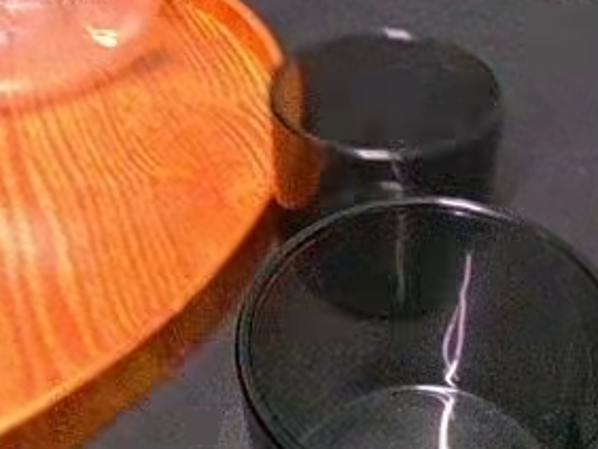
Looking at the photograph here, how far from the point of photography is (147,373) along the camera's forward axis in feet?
0.725

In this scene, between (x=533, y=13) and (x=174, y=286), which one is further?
(x=533, y=13)

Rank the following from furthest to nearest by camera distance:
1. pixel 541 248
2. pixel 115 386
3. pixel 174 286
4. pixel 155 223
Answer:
pixel 155 223 > pixel 174 286 > pixel 115 386 > pixel 541 248

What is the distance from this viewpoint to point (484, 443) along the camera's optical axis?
18.7 cm

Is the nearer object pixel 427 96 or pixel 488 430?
pixel 488 430

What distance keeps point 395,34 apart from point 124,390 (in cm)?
12.8

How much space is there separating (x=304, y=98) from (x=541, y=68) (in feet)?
0.460

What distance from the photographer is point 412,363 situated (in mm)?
197

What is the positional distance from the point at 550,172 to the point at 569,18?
0.127 m

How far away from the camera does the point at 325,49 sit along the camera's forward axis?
0.248m

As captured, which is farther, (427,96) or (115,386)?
(427,96)

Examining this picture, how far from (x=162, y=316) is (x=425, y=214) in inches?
3.09

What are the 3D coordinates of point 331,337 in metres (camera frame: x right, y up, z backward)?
(0.008, -0.025, -0.187)

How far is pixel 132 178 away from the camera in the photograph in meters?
0.292

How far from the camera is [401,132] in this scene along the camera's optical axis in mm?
271

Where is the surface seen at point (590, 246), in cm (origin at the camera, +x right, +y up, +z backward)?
(9.2, -0.7, -25.7)

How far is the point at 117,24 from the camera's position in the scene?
1.031ft

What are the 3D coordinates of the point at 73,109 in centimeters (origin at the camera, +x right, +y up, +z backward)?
(-8.5, 4.5, -32.9)

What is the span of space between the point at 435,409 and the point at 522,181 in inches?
4.62

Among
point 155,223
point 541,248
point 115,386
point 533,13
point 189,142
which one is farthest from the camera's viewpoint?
point 533,13

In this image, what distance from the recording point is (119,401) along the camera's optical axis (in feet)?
0.713

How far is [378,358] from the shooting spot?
0.638 feet

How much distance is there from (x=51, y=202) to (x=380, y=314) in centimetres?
14.0
